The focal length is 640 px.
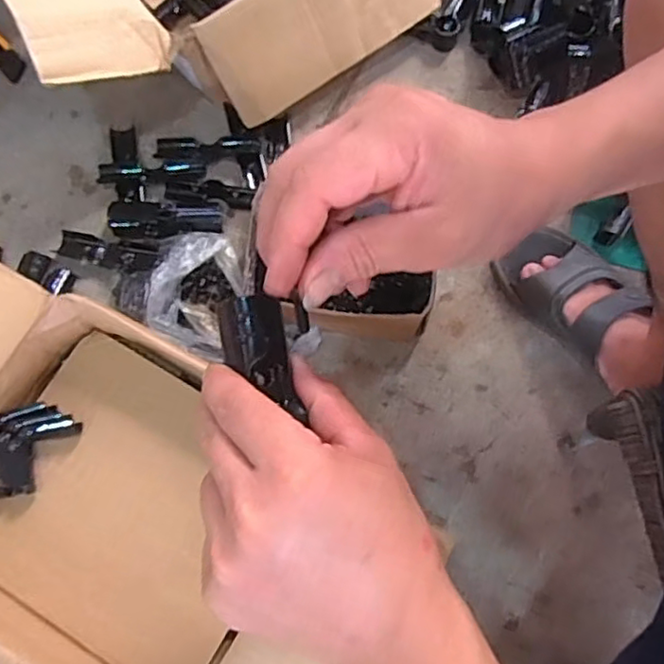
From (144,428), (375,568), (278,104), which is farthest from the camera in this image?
(278,104)

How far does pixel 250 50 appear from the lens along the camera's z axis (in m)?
0.736

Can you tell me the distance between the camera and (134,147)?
0.810 m

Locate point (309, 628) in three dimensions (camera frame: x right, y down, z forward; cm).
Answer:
(-0.9, 11.8, 25.6)

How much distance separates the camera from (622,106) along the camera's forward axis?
0.946ft

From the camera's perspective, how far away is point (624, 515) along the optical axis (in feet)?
2.277

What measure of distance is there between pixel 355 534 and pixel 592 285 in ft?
1.803

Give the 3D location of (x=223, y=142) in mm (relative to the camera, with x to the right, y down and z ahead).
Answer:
(-137, -240, 799)

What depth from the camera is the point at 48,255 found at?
2.520 feet

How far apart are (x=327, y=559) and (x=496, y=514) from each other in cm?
49.2

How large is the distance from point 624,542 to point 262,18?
0.711 metres

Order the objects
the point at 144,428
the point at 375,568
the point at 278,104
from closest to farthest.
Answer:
1. the point at 375,568
2. the point at 144,428
3. the point at 278,104

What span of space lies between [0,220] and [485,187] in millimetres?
730

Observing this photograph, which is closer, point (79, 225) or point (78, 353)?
point (78, 353)

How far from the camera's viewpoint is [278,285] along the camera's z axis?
0.879 ft

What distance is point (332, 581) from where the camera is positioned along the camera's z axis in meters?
0.248

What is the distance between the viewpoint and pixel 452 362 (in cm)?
73.3

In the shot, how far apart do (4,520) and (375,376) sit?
419 mm

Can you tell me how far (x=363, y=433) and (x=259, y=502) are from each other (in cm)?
6.7

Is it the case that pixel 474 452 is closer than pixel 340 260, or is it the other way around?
pixel 340 260

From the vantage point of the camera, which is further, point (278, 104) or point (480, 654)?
point (278, 104)

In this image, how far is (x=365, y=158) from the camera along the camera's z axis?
0.245 meters

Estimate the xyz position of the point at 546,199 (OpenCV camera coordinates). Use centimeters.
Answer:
(9.3, -5.8, 27.3)
